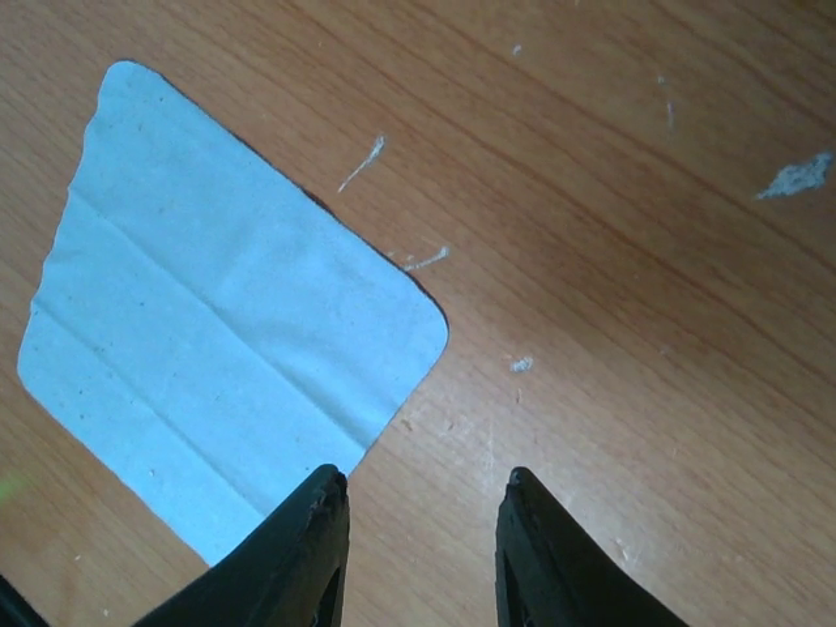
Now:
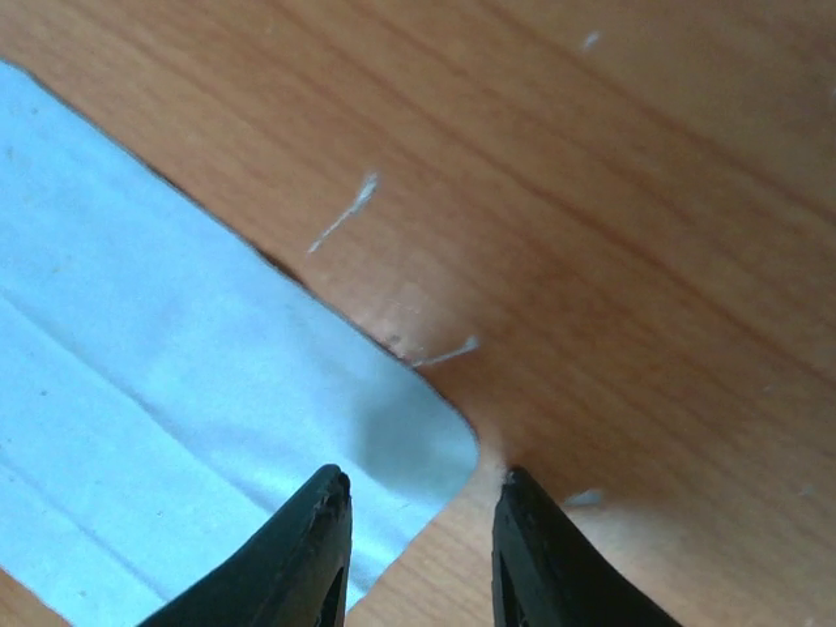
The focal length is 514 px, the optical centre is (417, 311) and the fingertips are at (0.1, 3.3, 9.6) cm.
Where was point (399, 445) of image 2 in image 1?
[393, 330]
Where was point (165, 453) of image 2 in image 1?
[226, 347]
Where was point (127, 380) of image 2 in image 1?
[204, 290]
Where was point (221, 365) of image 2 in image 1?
[272, 275]
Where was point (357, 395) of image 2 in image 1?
[365, 293]
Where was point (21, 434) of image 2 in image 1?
[120, 338]
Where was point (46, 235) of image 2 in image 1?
[157, 185]
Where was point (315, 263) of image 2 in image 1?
[342, 198]
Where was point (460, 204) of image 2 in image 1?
[436, 155]
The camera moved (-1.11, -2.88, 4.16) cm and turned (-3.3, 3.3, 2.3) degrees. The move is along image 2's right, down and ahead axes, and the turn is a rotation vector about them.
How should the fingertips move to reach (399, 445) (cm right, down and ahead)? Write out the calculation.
Same point in image 1: (393, 330)
Lens distortion: small
With the camera's turn undone = (393, 330) rotated by (3.3, -3.3, -2.3) degrees = (363, 302)
Parallax in y = 302 - 445 = -143 px
Pixels from centre = 302 - 311 = -9 px
Depth = (focal length × move down - pixels from centre × move ahead) / parallax = (514 × (-2.88) - (-9) × 4.16) / (-143) = (-1480.32 - (-37.44)) / (-143) = -1442.88 / (-143) = 10.1 cm
Right of the camera = (x - centre x) × depth / focal length = (399 - 417) × 10.1 / 514 = -0.4 cm
Down from the camera = (y - centre y) × depth / focal length = (445 - 311) × 10.1 / 514 = 2.6 cm
Offset = (right, down, depth) - fingertips = (-0.4, 2.6, 10.1) - (0.1, 3.3, 9.6) = (-0.5, -0.7, 0.5) cm
Between the fingers? maybe
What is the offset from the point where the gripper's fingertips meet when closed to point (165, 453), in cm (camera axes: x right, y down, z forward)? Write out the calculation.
Same point in image 1: (226, 347)
Lens distortion: small
With the camera's turn undone = (226, 347) rotated by (3.3, -3.3, -2.3) degrees = (193, 326)
Parallax in y = 326 - 453 = -127 px
Pixels from centre = 326 - 311 = 15 px
Depth = (focal length × move down - pixels from centre × move ahead) / parallax = (514 × (-2.88) - 15 × 4.16) / (-127) = (-1480.32 - 62.4) / (-127) = -1542.72 / (-127) = 12.1 cm
Right of the camera = (x - centre x) × depth / focal length = (165 - 417) × 12.1 / 514 = -5.9 cm
Down from the camera = (y - centre y) × depth / focal length = (453 - 311) × 12.1 / 514 = 3.3 cm
Offset = (right, down, depth) - fingertips = (-5.9, 3.3, 12.1) - (0.1, 3.3, 9.6) = (-6.0, 0.0, 2.5) cm
Between the fingers? no
